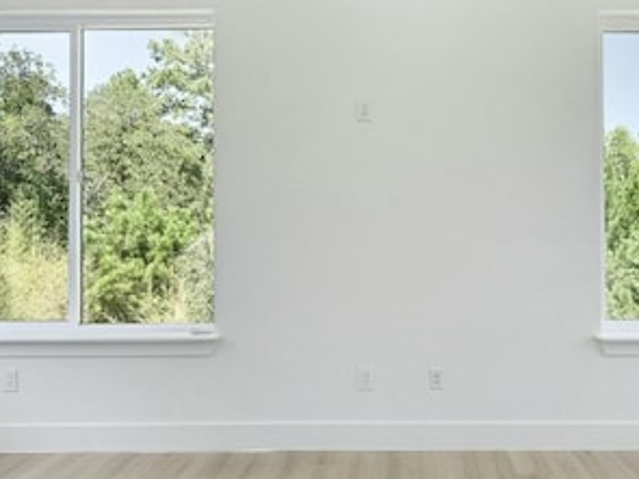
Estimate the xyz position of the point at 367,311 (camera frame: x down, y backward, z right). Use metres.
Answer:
(0.37, -3.40, 0.27)

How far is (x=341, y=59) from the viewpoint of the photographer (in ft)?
11.2

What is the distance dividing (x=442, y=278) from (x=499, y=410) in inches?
29.6

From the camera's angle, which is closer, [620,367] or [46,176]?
[620,367]

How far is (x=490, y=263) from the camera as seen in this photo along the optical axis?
3.30m

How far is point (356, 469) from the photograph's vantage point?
3139 mm

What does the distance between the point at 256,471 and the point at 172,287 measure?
1085 mm

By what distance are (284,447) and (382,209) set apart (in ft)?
4.38

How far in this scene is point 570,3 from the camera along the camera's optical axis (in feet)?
10.6

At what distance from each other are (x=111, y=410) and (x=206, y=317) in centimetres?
67

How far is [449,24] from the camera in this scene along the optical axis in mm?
3320

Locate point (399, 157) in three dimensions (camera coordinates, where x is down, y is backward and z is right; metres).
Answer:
(-0.43, -3.37, 0.44)

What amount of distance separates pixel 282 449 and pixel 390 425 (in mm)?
574

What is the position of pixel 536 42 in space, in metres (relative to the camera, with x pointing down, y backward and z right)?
(-1.05, -3.26, 1.15)

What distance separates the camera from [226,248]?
3528 mm

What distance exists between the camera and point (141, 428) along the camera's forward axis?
359 cm

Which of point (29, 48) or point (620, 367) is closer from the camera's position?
point (620, 367)

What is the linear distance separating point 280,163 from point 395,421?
1.48m

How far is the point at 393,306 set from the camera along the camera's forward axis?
3385 millimetres

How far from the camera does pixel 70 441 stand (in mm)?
3638
